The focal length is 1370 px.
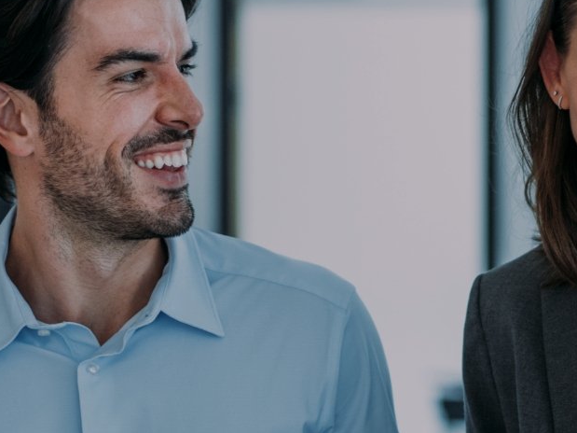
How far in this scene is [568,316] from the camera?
145 cm

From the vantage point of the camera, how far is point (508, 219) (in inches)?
258

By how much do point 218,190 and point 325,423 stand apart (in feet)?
17.2

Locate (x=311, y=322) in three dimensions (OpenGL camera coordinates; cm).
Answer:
(3, -12, -155)

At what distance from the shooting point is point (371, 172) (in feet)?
21.9

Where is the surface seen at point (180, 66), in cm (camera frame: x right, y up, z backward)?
(-13, 18, -170)

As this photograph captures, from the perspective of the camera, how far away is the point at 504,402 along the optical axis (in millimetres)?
1525

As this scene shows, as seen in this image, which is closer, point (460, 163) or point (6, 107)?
point (6, 107)

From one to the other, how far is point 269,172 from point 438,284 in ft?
3.25

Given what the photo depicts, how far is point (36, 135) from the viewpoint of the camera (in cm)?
163

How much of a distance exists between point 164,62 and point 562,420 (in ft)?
2.03

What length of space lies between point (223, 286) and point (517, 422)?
372mm

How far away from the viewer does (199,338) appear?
1.54 meters

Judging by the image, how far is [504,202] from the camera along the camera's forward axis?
659 centimetres

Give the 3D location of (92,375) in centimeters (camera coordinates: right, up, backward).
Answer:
(-21, -17, -149)

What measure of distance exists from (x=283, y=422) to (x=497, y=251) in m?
5.17

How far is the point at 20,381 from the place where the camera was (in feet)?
4.95

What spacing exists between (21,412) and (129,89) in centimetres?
39

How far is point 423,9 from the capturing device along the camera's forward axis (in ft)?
22.0

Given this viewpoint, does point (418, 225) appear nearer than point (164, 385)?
No
